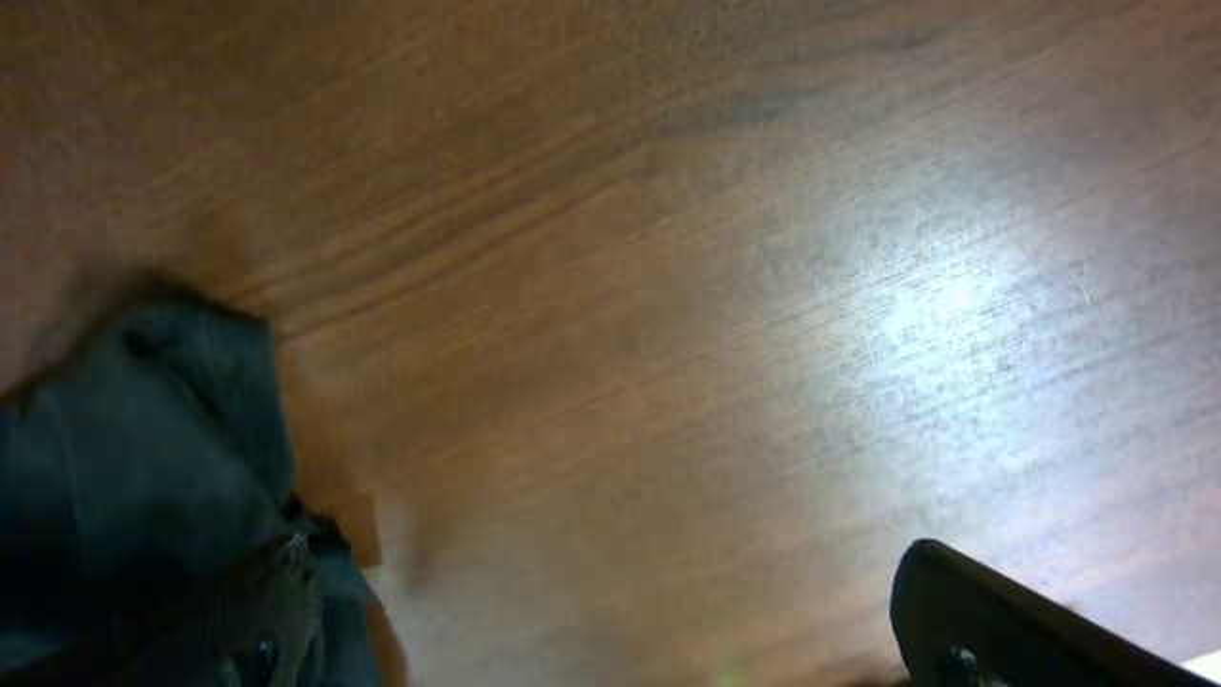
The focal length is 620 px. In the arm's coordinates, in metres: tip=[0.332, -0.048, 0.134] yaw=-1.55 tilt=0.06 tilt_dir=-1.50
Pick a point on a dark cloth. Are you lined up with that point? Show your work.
Dark cloth: at (145, 455)
Going straight down, the gripper lands at: (581, 273)
Offset right in the picture ≈ -0.168 m
Offset up in the picture ≈ -0.068 m
Picture right, in the arm's axes = (cos(yaw), sin(yaw)) = (cos(-1.55), sin(-1.55)) = (0.021, -1.000)
Picture up, in the arm's axes = (-sin(yaw), cos(yaw)) = (1.000, 0.021)
Move = offset right × picture right + offset up × picture up = -0.168 × (0.021, -1.000) + (-0.068) × (1.000, 0.021) = (-0.072, 0.167) m
Target = tip + move = (0.332, -0.048) + (-0.072, 0.167) = (0.260, 0.119) m
Length of the move = √((-0.072)² + 0.167²) = 0.182 m
Lined up (within 0.02 m)? 0.182 ≥ 0.02, so no
